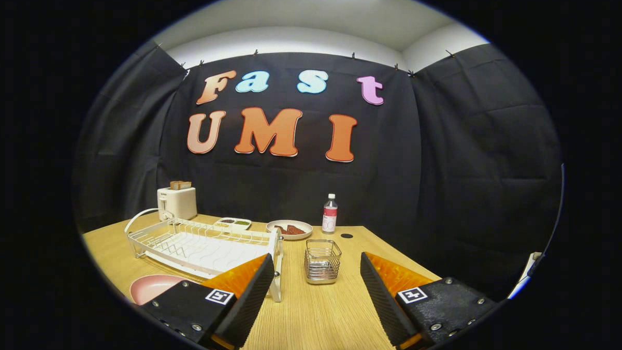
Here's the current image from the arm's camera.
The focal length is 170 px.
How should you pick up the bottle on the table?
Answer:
Grip it gently around the middle and keep it upright so that it doesn't tip or get crushed.
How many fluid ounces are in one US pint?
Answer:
There are 16 US fluid ounces in one US pint.
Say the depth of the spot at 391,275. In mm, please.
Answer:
88 mm
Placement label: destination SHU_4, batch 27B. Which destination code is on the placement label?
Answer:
SHU_4
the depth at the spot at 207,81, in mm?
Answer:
847 mm
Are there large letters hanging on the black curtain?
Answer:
Yes, there are.
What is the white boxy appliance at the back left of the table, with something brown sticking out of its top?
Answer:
It looks like a toaster with bread in it.
